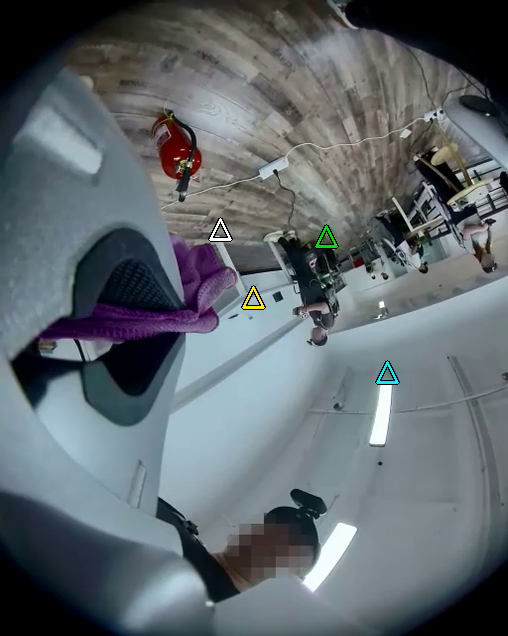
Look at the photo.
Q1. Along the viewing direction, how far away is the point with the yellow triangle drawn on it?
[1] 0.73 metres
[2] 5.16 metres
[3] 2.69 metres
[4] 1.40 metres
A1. 4

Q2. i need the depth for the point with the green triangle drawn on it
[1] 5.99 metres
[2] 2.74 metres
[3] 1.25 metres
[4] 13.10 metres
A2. 2

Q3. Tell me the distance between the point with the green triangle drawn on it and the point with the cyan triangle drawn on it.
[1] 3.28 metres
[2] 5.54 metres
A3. 1

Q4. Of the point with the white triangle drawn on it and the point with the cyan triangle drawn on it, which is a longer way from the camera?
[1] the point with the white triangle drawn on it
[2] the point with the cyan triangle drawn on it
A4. 2

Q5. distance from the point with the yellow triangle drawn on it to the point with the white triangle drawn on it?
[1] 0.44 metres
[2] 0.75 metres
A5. 2

